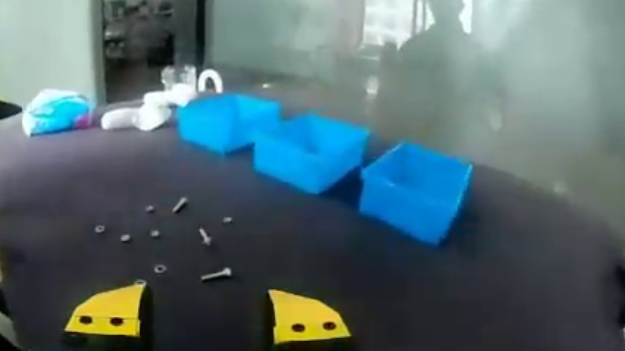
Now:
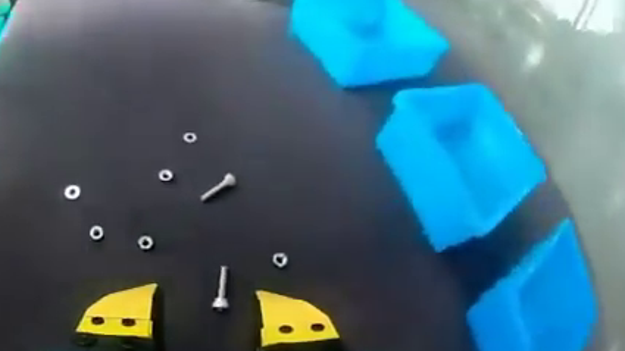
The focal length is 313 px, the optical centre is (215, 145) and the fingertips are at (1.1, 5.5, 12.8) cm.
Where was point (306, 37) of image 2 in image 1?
[193, 136]
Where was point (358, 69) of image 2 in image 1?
[230, 139]
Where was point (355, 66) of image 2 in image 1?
[227, 137]
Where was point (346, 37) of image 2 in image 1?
[218, 123]
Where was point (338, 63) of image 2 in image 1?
[218, 141]
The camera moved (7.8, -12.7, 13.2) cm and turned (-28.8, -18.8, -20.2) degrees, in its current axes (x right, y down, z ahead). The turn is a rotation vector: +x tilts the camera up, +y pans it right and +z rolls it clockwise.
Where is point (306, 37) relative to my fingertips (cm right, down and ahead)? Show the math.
Match in image 1: (193, 136)
Lens distortion: too large to triangulate
Estimated depth ≈ 30.6 cm
Right of the camera ≈ 9.6 cm
Down from the camera ≈ -11.4 cm
Offset = (right, down, depth) - fingertips = (9.6, -11.4, 30.6) - (1.1, 5.5, 12.8) = (8.5, -16.9, 17.8) cm
Between the fingers? no
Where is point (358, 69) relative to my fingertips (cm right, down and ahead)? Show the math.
Match in image 1: (230, 139)
Lens distortion: too large to triangulate
Estimated depth ≈ 26.0 cm
Right of the camera ≈ 13.1 cm
Down from the camera ≈ -7.0 cm
Offset = (right, down, depth) - fingertips = (13.1, -7.0, 26.0) - (1.1, 5.5, 12.8) = (12.0, -12.5, 13.2) cm
Between the fingers? no
